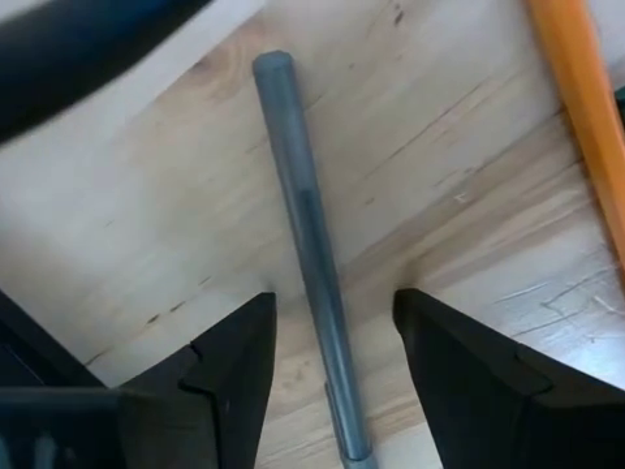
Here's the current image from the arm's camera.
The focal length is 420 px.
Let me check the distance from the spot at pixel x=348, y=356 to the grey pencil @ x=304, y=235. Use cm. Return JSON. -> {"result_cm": 3.6}
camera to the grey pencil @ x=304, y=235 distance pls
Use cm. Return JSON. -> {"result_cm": 9.3}
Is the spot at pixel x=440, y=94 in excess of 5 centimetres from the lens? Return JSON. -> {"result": true}
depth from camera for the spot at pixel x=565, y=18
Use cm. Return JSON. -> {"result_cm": 7.2}
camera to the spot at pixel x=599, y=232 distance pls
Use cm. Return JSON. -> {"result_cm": 9.0}
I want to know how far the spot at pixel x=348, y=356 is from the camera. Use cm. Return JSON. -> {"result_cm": 10.8}
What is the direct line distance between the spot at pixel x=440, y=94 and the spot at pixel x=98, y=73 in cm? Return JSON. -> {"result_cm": 6.8}
